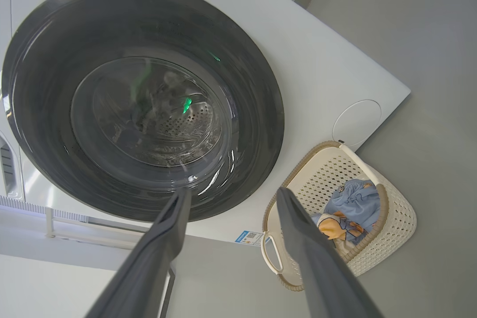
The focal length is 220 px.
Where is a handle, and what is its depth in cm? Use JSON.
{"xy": [274, 270], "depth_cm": 45.0}
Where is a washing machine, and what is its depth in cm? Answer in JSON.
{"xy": [123, 100], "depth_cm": 40.3}
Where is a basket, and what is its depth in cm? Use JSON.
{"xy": [331, 164], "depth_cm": 47.4}
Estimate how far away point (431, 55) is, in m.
0.421
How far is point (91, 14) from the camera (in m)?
0.256
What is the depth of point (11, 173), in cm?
43.0
